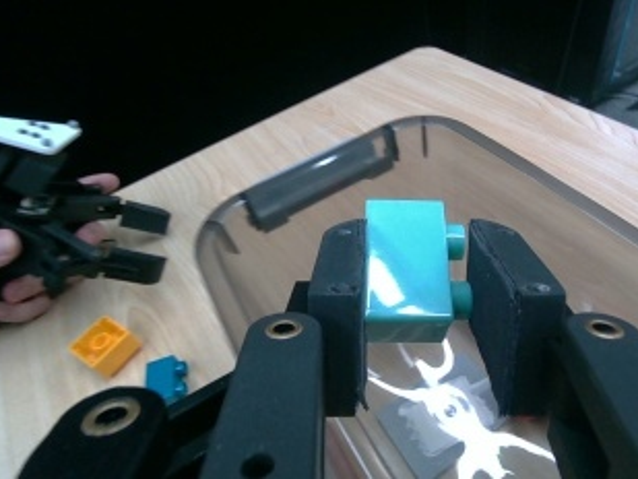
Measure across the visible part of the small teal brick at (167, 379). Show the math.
Actual span ≈ 2.4 cm
Opposite edges: (145, 379), (182, 379)
Span in the image = 182 - 145 = 37 px
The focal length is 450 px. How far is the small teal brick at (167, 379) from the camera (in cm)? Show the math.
Distance from the camera = focal length · actual span / span in the image = 450 · 2.4 / 37 = 29.2 cm
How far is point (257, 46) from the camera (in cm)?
106.4
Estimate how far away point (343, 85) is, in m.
0.58
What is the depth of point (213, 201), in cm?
44.4
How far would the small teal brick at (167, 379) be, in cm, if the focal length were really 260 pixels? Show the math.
Distance from the camera = focal length · actual span / span in the image = 260 · 2.4 / 37 = 16.9 cm
